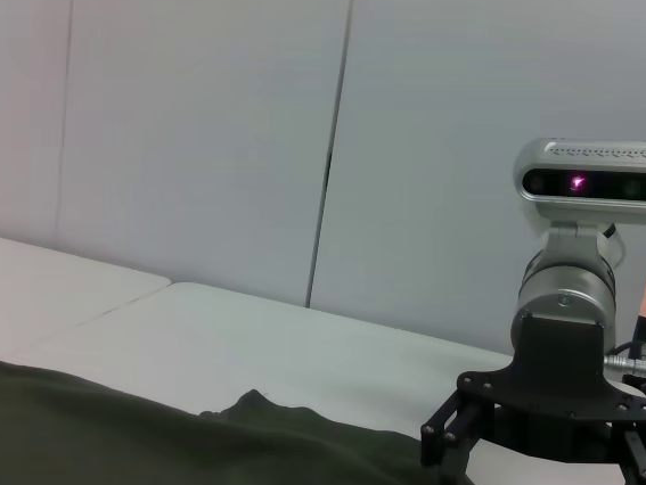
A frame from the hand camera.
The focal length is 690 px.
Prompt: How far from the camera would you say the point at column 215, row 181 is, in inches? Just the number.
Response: 35.2

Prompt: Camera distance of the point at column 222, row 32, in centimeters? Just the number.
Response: 85.3

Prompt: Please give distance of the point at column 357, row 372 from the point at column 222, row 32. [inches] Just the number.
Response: 17.6

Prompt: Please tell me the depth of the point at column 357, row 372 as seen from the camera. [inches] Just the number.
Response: 27.6

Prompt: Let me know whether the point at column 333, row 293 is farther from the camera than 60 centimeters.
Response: yes

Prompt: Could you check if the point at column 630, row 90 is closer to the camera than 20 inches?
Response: no

